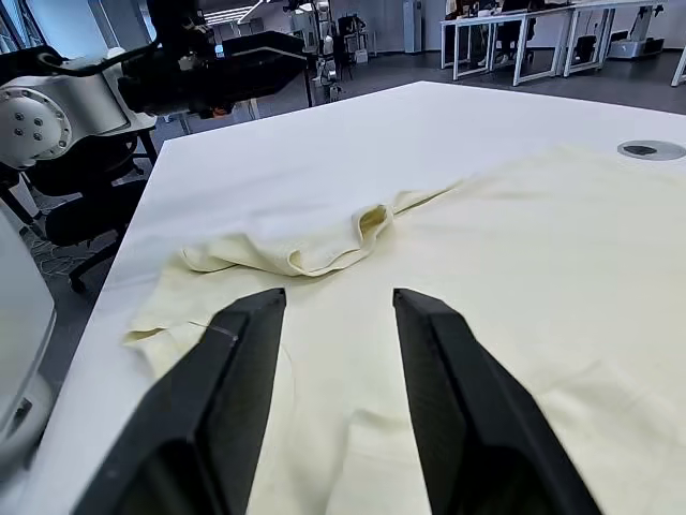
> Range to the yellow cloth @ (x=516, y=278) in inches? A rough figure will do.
about 9 in
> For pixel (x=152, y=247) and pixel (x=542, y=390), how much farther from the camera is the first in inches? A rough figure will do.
about 8 in
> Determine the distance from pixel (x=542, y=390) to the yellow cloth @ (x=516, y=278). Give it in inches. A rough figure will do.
about 4 in
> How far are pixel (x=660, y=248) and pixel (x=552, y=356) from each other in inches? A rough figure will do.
about 6 in
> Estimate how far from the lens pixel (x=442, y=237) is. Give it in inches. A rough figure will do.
about 11 in
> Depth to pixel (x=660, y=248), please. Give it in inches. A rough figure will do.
about 9 in
